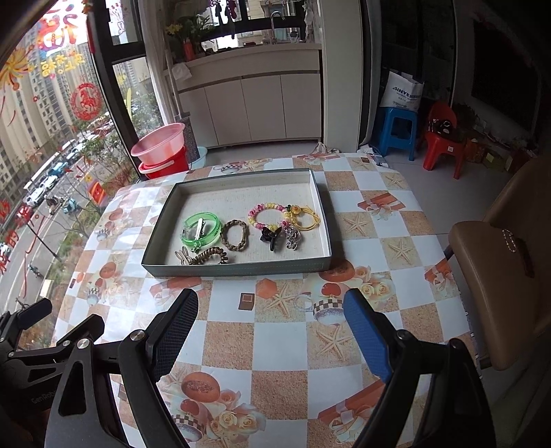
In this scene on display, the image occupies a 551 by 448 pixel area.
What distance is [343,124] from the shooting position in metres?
1.339

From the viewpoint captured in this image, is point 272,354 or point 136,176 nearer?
point 272,354

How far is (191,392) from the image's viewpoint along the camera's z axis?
0.198m

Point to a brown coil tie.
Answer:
(207, 255)

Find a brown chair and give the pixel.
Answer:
(500,261)

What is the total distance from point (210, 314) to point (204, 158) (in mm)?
1551

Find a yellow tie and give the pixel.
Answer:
(304, 217)

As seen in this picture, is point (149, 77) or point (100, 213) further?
point (149, 77)

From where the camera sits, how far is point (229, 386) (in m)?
0.204

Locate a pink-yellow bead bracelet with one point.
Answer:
(266,216)

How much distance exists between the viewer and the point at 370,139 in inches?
57.38

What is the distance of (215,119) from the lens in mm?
1481

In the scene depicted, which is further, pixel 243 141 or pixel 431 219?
pixel 243 141

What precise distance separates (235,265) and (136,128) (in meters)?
1.534

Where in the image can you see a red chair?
(444, 141)

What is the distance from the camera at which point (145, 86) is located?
1.163 meters

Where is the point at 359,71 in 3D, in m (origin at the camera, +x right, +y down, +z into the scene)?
(0.595, -1.087, 0.993)

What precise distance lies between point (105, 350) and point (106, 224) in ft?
1.659

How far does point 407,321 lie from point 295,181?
326 millimetres

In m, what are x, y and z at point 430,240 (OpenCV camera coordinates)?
(0.287, 0.009, 0.300)

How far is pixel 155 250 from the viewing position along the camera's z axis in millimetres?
329

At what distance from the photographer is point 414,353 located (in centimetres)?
5.9

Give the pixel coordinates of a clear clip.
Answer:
(292, 237)
